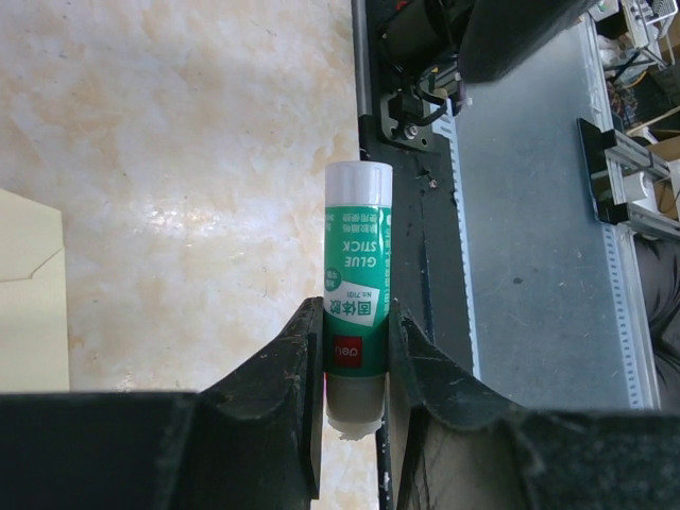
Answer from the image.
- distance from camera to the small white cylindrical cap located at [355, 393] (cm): 12.7
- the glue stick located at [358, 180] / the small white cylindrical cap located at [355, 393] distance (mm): 59
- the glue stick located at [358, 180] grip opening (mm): 18
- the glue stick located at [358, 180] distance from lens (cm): 12.4
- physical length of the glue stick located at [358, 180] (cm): 7.8
